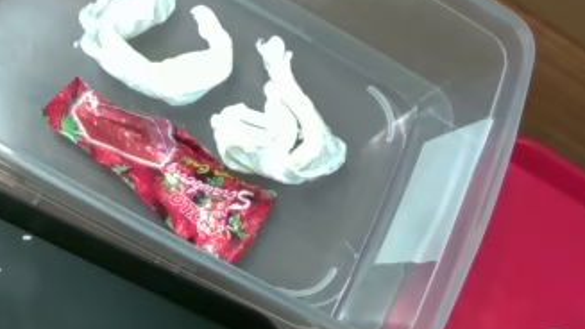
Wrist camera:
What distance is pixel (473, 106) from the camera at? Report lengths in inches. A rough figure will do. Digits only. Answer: 13
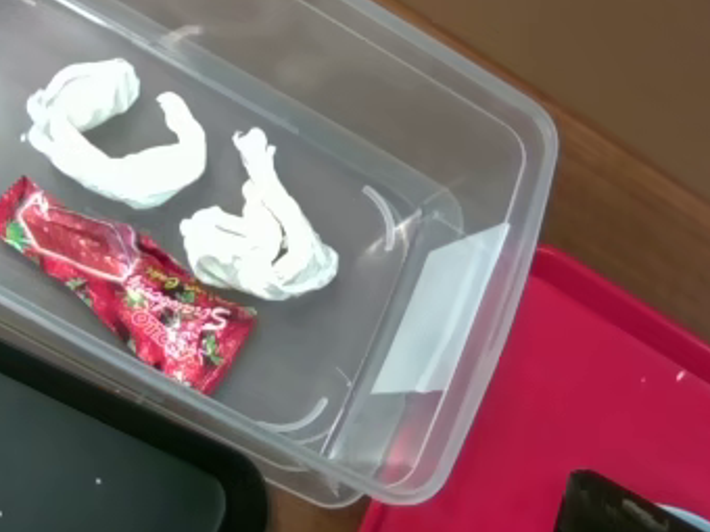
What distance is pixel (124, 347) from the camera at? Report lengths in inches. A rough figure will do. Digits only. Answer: 12
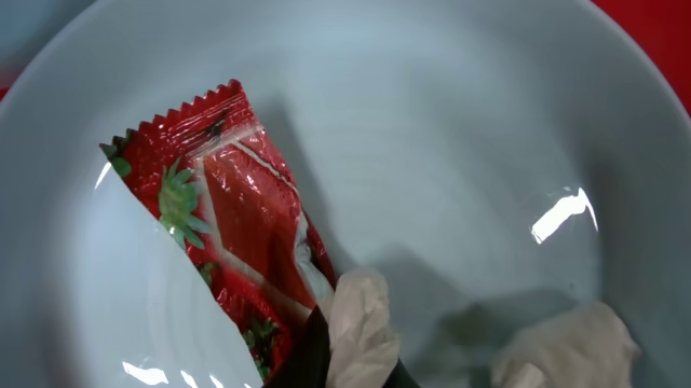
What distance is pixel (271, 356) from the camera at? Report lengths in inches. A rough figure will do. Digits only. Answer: 4
